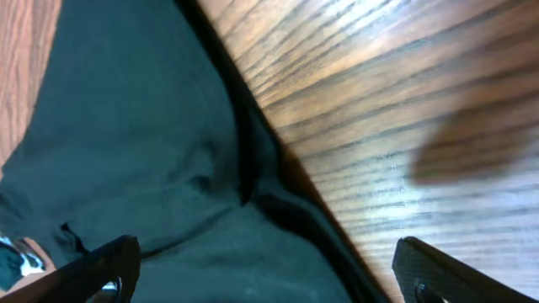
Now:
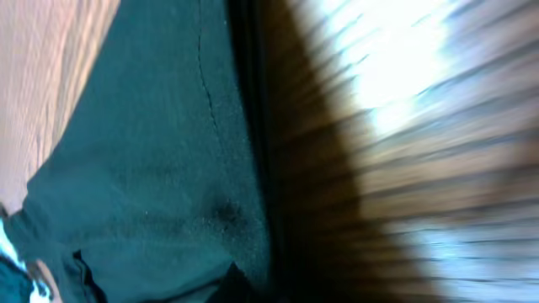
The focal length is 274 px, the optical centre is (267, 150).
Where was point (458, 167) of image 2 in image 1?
[463, 99]
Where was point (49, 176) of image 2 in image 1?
[29, 145]
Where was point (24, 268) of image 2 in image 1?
[8, 243]
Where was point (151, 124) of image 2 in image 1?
[153, 80]
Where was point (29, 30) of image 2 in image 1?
out of view
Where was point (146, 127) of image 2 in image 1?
[148, 84]
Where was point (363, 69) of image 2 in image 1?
[382, 13]
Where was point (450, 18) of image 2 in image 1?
out of view
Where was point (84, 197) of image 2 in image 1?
[77, 163]
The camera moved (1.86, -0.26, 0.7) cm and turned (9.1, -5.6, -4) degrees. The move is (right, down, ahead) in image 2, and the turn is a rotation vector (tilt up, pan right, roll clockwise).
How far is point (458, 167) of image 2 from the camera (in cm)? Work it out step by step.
Match in image 1: (463, 99)
Lens distortion: small
With the camera's turn undone = (463, 99) rotated by (-9.1, 5.6, 4) degrees = (505, 156)
Shift in x = 505 − 458 = 47 px
Pixels from centre = 505 − 267 = 238 px
Depth = (focal length × move right − pixels from centre × move ahead) ÷ shift = (274 × 1.86 − 238 × 0.7) ÷ 47 = (509.64 − 166.6) ÷ 47 = 343.04 ÷ 47 = 7.3 cm
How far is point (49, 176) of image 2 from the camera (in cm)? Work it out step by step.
Match in image 1: (29, 145)
Lens distortion: small
With the camera's turn undone = (29, 145) rotated by (-9.1, 5.6, 4) degrees = (71, 173)
Shift in x = 71 − 49 = 22 px
Pixels from centre = 71 − 267 = -196 px
Depth = (focal length × move right − pixels from centre × move ahead) ÷ shift = (274 × 1.86 − (-196) × 0.7) ÷ 22 = (509.64 − (-137.2)) ÷ 22 = 646.84 ÷ 22 = 29.4 cm
